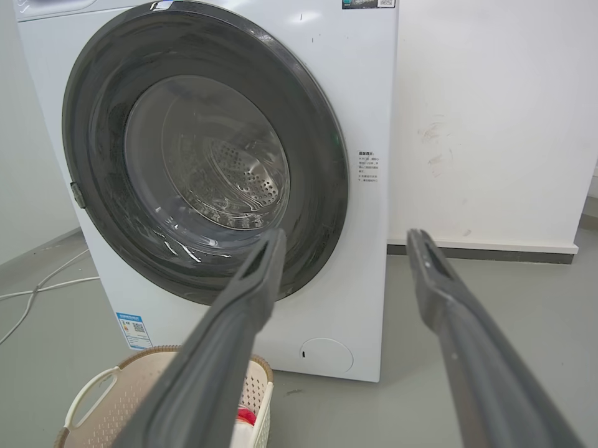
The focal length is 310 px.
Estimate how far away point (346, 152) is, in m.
0.439
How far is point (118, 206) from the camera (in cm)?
54.8
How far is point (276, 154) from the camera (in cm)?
50.4
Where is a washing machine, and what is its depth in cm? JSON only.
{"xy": [216, 100], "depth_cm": 47.6}
